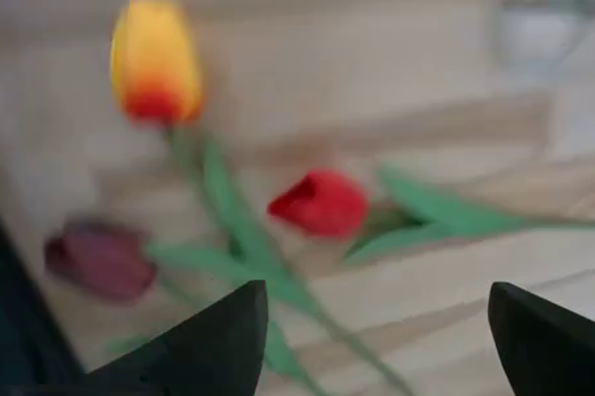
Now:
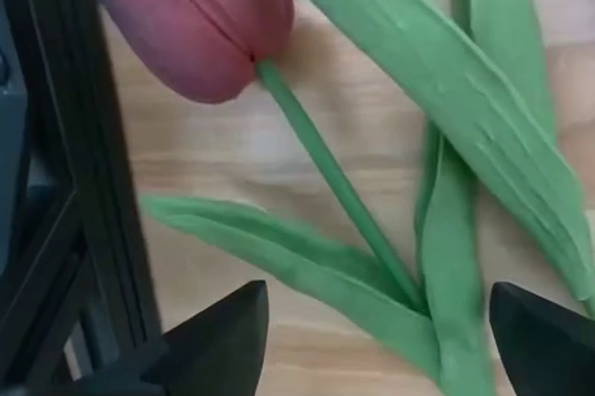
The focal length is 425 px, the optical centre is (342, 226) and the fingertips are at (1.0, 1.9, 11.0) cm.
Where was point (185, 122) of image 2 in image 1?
[95, 309]
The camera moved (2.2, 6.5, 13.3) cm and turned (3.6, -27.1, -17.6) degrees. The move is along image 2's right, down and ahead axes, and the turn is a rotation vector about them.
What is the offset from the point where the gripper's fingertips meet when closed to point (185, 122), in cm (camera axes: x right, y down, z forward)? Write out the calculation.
In image 1: (95, 309)
Lens distortion: small
Without the rotation = (95, 309) rotated by (-3.6, 27.1, 17.6) degrees = (301, 283)
Disparity in y = 283 - 122 = 161 px
Pixels from centre = 283 - 226 = 57 px
Depth = (focal length · move down - pixels from centre · move ahead) / disparity = (425 · 6.5 - 57 · 13.3) / 161 = (2762.5 - 758.1) / 161 = 2004.4 / 161 = 12.4 cm
Right of the camera = (x - centre x) · depth / focal length = (185 - 342) · 12.4 / 425 = -4.6 cm
Down from the camera = (y - centre y) · depth / focal length = (122 - 226) · 12.4 / 425 = -3.0 cm
From the fingertips = (right, down, depth) - fingertips = (-4.6, -3.0, 12.4) - (1.0, 1.9, 11.0) = (-5.6, -4.9, 1.4) cm
Between the fingers? no
